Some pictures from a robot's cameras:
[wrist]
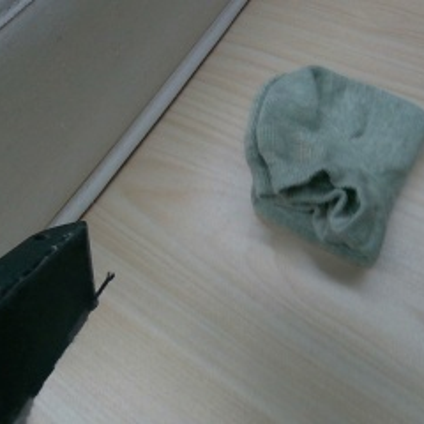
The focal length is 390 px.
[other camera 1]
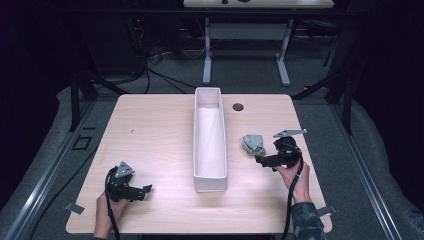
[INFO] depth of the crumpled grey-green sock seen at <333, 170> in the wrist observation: 16 cm
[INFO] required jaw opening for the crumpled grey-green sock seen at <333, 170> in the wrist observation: 8 cm
